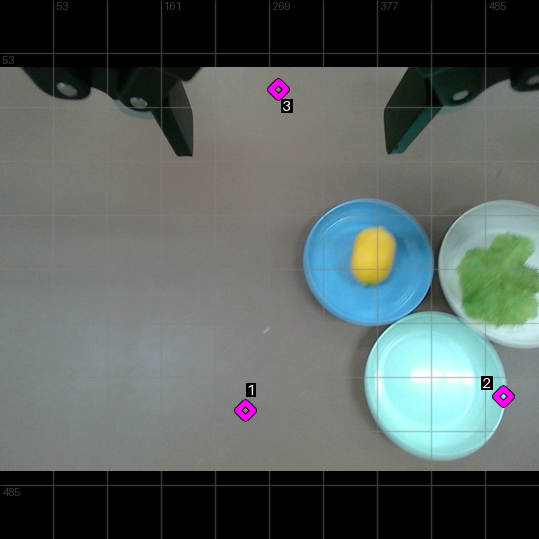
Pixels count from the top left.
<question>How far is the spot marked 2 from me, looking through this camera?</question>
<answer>The camera is 44.5 centimeters from the spot marked 2.</answer>
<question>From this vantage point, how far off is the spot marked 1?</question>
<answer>Depth: 47.3 centimeters.</answer>
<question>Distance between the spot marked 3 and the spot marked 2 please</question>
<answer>60.6 centimeters or so.</answer>
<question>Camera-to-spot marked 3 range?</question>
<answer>That's 59.1 centimeters.</answer>
